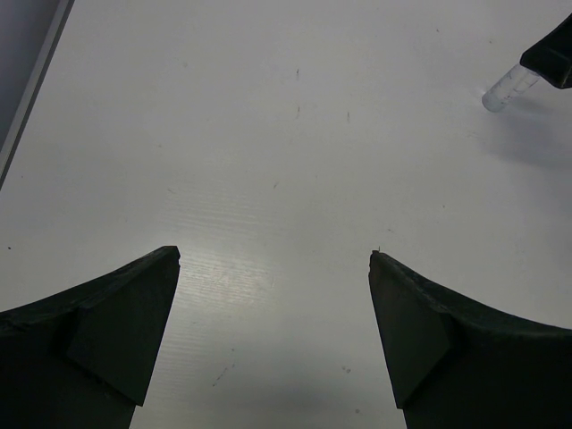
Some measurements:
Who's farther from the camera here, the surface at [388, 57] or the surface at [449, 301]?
The surface at [388, 57]
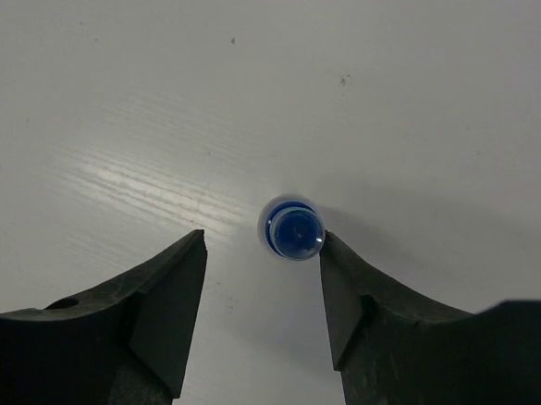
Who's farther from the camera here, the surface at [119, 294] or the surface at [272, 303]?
The surface at [272, 303]
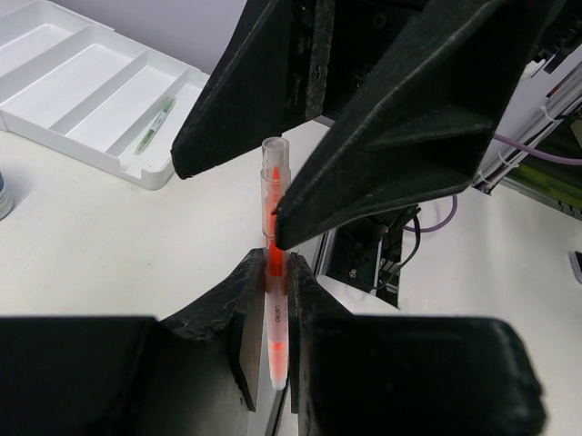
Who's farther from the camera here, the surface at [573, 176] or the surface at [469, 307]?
The surface at [573, 176]
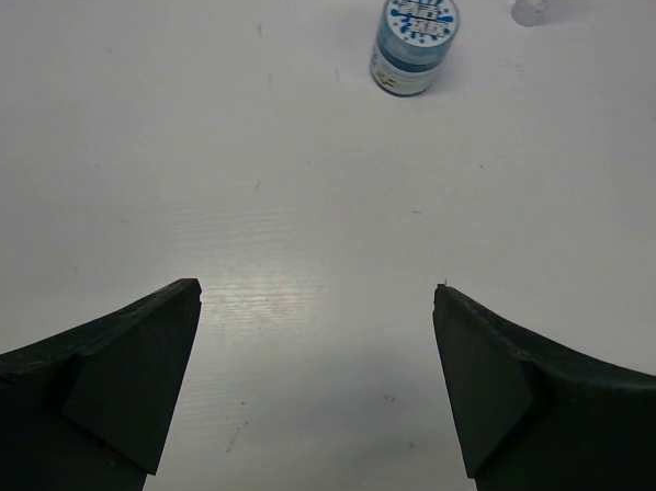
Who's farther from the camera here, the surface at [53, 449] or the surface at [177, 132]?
The surface at [177, 132]
